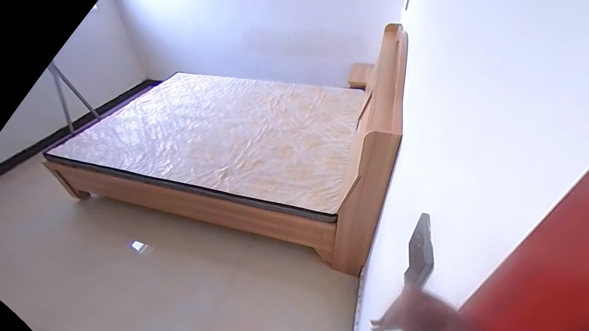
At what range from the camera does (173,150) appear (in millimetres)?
1768

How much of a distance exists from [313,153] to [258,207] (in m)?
0.515

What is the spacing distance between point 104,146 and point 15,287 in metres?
0.939

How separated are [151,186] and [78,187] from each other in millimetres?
654

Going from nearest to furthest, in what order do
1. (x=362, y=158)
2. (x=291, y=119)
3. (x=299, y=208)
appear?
(x=362, y=158), (x=299, y=208), (x=291, y=119)

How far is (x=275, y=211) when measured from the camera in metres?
1.443

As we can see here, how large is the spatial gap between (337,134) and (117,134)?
1594mm

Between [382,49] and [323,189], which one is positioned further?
[382,49]

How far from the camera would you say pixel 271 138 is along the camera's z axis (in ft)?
6.015

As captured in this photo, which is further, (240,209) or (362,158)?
(240,209)

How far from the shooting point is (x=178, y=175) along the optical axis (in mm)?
1589

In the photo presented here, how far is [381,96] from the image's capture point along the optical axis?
115.4 centimetres

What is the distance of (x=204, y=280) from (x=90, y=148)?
119.5 centimetres

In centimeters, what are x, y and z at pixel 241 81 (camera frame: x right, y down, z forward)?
(-50.0, -79.1, 250.3)

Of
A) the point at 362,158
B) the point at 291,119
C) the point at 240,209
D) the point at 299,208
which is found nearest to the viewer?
the point at 362,158

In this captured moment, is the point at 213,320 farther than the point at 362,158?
Yes

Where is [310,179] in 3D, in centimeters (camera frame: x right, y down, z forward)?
(8.8, 7.7, 150.2)

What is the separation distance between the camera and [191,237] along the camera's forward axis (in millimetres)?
1817

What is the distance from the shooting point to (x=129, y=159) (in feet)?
5.742

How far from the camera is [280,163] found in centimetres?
166.1

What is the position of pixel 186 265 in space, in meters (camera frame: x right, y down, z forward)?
(-0.757, 0.698, 1.853)

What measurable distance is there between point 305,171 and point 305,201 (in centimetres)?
21.9

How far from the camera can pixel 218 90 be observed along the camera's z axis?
240.7 cm
